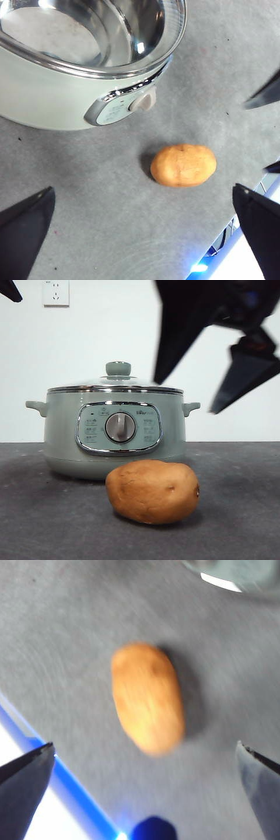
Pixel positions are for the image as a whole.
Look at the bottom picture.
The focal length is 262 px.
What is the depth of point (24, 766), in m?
0.099
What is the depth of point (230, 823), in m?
0.235
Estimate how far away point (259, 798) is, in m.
0.112
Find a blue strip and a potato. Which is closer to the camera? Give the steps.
Blue strip: pixel (68, 783), depth ≈ 27.3 cm
Potato: pixel (147, 697), depth ≈ 20.5 cm
Depths: 20.5 < 27.3
Closer: potato
